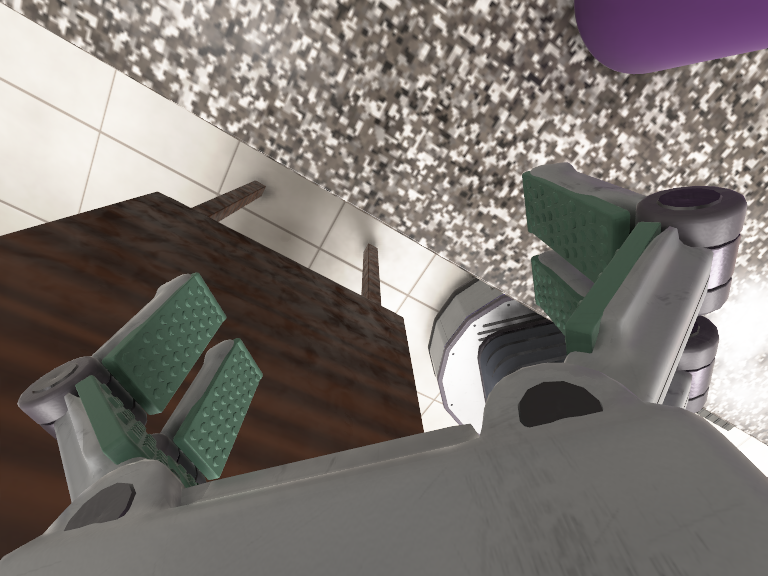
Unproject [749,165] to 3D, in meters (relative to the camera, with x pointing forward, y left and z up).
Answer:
(0.236, -0.244, 0.082)

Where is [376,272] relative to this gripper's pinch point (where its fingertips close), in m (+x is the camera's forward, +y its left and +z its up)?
(0.840, 0.017, 0.042)

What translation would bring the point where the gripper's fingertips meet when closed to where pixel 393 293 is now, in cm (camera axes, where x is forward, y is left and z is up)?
(112.9, -3.7, -2.0)

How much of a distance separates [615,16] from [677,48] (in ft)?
0.106

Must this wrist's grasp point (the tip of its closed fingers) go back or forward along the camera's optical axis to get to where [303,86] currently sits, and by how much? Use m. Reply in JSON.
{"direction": "forward", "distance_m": 0.079}

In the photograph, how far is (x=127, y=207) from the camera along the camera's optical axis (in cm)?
49.2

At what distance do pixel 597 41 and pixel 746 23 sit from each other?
7.6 centimetres

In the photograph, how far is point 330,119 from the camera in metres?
0.216

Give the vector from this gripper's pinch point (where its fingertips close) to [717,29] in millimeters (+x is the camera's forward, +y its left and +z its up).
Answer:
(7, -132, 99)

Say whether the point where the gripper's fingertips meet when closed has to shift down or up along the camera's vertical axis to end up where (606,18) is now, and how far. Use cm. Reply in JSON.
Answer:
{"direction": "up", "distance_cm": 13.3}

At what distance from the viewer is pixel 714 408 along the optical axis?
324mm

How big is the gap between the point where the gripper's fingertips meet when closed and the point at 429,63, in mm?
154

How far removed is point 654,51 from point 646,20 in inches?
0.75

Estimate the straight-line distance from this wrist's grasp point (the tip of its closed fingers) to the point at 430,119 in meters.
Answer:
0.140

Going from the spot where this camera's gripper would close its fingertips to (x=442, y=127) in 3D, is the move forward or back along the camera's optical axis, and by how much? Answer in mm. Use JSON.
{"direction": "forward", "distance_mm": 91}

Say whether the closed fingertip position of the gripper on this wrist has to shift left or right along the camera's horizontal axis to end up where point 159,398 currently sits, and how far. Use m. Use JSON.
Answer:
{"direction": "left", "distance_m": 0.056}

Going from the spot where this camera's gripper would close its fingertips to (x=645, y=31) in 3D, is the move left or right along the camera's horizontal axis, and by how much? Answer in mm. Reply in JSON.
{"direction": "right", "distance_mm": 122}

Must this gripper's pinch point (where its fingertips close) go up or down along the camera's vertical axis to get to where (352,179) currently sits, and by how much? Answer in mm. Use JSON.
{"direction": "up", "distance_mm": 71}

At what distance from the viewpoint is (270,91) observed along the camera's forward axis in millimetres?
209

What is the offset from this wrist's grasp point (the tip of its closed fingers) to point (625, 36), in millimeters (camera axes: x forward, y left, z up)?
(43, -121, 122)
